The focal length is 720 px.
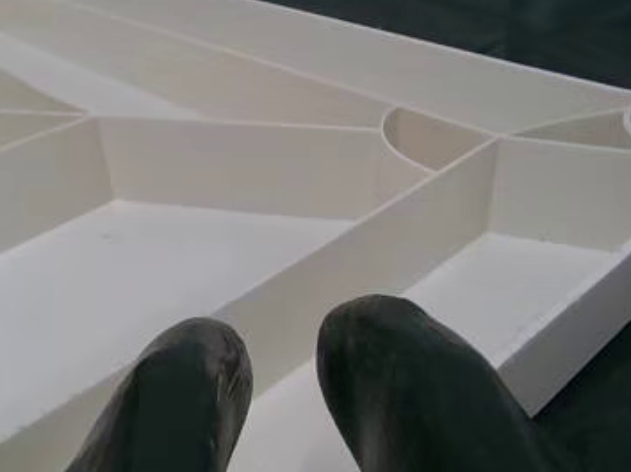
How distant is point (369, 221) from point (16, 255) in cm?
11.8

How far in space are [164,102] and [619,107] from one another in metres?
0.179

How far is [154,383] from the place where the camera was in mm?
72

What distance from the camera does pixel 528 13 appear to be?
436 mm

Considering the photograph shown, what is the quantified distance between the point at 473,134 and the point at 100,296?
11.9 centimetres

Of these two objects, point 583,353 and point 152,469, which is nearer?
point 152,469

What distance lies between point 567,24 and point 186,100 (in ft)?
0.756

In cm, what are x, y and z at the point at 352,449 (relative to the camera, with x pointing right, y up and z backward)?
(0.5, -2.8, -9.5)

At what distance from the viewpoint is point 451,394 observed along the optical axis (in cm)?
7.2

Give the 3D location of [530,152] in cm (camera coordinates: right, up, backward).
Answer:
(5.8, 2.3, -20.7)

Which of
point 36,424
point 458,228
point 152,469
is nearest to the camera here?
point 152,469

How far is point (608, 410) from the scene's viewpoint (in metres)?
0.166

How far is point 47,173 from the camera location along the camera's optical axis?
0.228 metres

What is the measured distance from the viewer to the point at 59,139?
0.229 metres

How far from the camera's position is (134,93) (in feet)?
1.062

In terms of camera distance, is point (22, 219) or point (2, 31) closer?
point (22, 219)

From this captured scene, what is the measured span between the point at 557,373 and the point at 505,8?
12.97 inches

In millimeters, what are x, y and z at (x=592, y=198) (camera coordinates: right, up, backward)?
(73, 10, -204)

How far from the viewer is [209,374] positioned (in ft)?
0.246

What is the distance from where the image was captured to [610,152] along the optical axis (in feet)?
0.656

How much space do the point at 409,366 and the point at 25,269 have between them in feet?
0.567

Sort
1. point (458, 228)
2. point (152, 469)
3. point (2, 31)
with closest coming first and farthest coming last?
point (152, 469), point (458, 228), point (2, 31)

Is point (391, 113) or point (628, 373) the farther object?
point (391, 113)
